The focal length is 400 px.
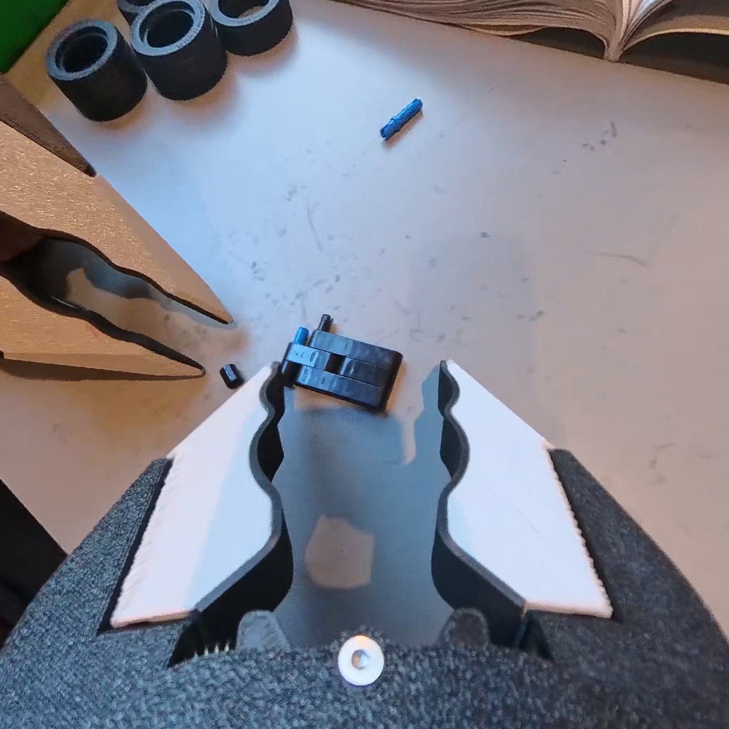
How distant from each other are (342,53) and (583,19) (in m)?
0.113

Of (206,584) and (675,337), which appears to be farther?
(675,337)

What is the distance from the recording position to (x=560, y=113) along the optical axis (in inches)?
7.55

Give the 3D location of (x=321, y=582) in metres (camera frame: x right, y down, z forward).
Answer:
(-0.016, 0.081, 0.138)

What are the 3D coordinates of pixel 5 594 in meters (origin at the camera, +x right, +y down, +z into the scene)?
(-0.229, 0.148, 0.239)

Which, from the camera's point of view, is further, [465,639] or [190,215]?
[190,215]

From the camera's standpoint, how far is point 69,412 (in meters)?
0.180

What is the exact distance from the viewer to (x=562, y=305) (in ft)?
0.527

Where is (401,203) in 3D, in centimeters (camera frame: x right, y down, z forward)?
(1.7, -7.1, 18.9)

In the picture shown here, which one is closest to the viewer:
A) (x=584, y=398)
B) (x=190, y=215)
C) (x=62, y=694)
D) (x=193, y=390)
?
(x=62, y=694)

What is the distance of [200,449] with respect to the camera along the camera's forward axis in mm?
92

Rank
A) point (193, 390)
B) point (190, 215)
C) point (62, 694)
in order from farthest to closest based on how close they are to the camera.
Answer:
point (190, 215), point (193, 390), point (62, 694)

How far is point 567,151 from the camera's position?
18.5 cm

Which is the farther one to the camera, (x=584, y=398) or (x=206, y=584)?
(x=584, y=398)

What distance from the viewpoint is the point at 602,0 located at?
0.592ft

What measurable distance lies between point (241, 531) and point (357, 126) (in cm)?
20.2

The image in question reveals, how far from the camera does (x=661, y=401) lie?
14.2 cm

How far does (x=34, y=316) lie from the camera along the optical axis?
13.9 centimetres

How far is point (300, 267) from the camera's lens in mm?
187

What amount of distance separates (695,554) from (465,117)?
0.201 m

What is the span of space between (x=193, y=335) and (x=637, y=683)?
184mm

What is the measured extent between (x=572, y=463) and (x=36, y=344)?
17.2cm

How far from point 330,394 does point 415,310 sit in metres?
0.050
